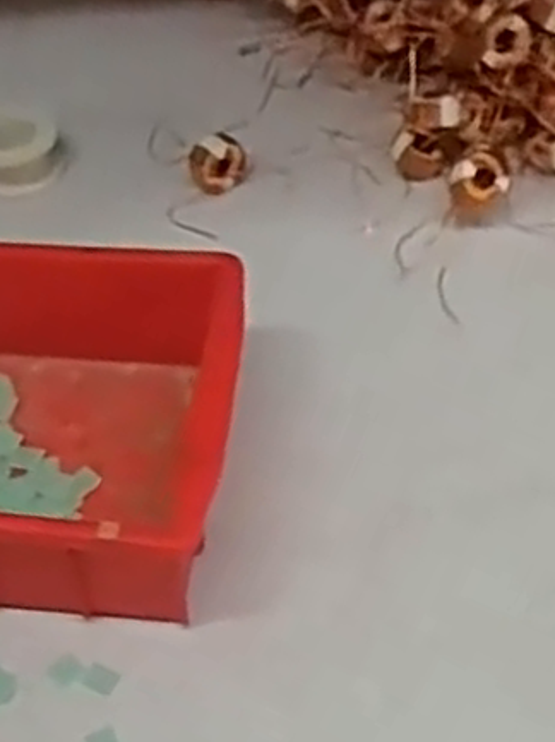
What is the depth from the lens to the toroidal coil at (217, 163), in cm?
55.4
